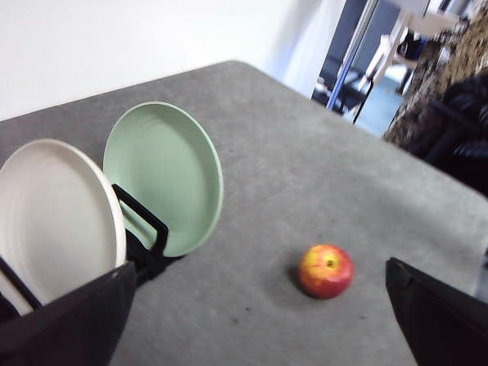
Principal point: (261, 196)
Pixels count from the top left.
Question: In inches, what are the coordinates of the apple in a camera-aligned frame (x right, y down, z forward) whose origin is the gripper's fingertip point?
Answer: (3.4, 2.6, 14.4)

